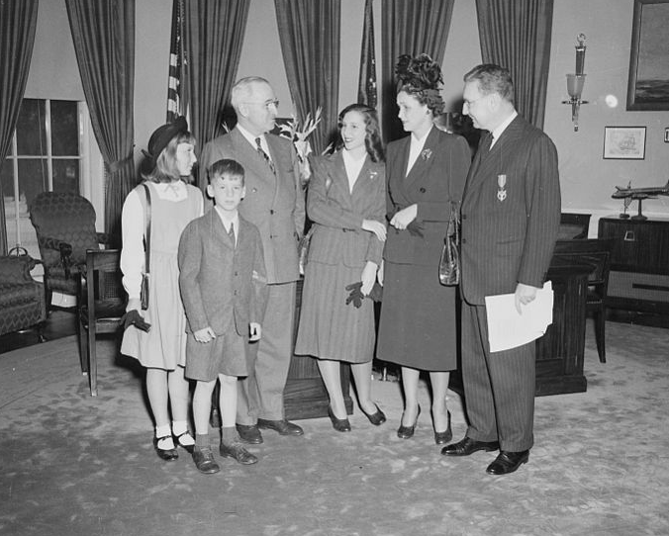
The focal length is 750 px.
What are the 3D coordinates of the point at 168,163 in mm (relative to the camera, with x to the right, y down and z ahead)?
(-740, -466, 3350)

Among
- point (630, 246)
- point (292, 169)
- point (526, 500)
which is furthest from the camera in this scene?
point (630, 246)

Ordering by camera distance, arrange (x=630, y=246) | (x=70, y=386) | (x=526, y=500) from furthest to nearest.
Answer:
(x=630, y=246) → (x=70, y=386) → (x=526, y=500)

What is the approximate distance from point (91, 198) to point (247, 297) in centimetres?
474

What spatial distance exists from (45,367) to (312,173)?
2.50 meters

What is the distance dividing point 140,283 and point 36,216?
329cm

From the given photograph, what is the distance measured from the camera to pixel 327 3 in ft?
25.8

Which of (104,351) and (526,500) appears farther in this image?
(104,351)

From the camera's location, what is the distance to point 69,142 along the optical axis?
7.45m

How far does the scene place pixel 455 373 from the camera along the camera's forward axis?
4621 mm

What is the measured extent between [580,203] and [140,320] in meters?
5.61

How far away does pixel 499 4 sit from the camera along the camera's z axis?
7.66 metres

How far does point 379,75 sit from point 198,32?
1946 millimetres

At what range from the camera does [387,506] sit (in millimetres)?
3077

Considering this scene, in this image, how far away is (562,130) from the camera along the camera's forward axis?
25.3 ft

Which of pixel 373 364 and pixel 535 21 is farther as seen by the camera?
pixel 535 21

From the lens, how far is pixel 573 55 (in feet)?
24.8

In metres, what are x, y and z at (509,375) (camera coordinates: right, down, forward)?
(0.78, 0.48, 3.39)

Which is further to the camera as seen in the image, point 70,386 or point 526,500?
point 70,386

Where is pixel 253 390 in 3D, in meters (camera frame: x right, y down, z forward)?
(-0.41, 0.63, 3.87)

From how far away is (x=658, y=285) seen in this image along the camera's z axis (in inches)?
262

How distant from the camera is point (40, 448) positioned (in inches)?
144

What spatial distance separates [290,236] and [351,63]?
4.92m
